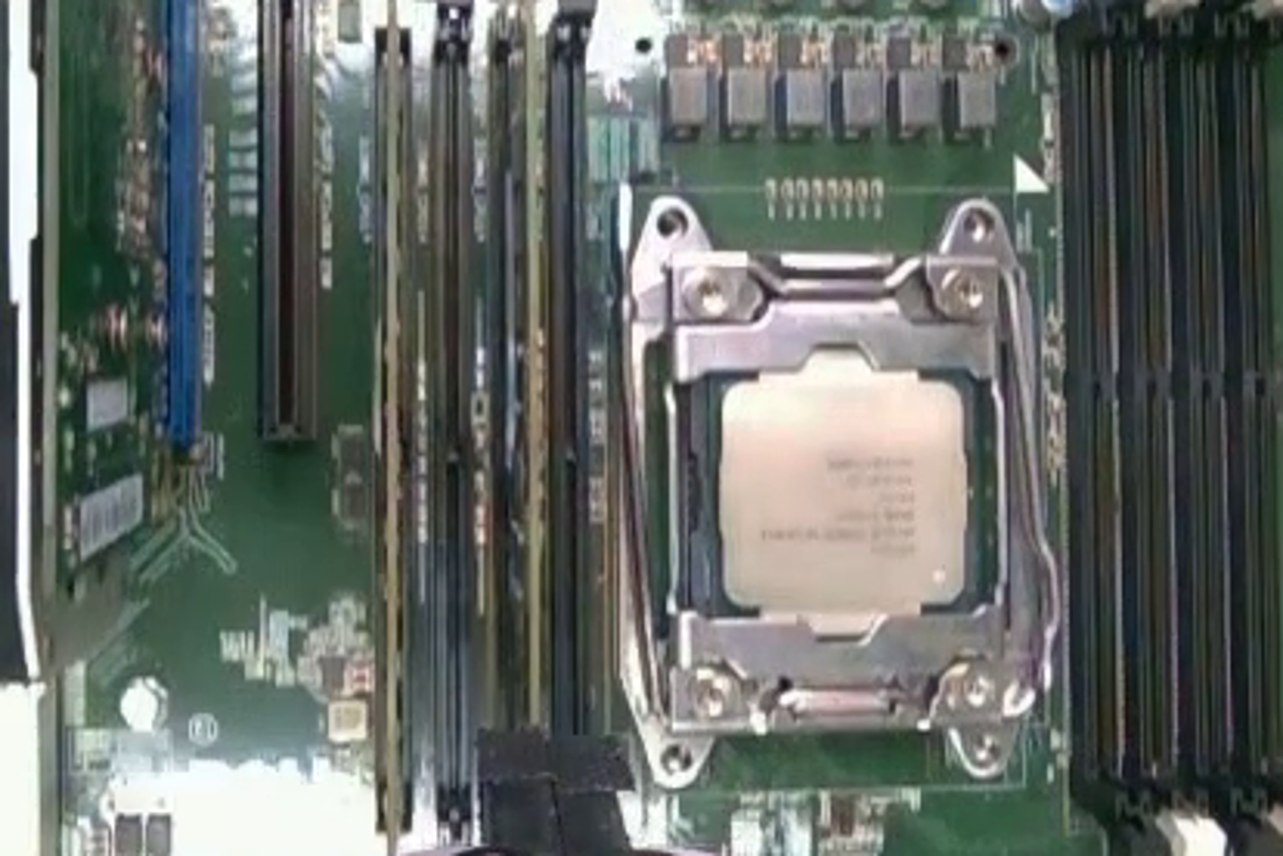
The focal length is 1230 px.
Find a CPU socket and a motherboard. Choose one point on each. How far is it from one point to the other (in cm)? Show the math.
CPU socket: pixel (850, 491), depth: about 21.2 cm
Motherboard: pixel (258, 643), depth: about 21.3 cm
Difference across the image: about 10.6 cm
Depth difference = 21.3 - 21.2 = 0.1 cm
Straight-line distance = sqrt(difference across the image^2 + depth difference^2) = sqrt(10.6^2 + 0.1^2) = 10.6 cm
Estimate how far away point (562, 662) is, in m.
0.214
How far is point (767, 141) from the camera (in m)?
0.220
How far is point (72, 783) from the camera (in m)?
0.211
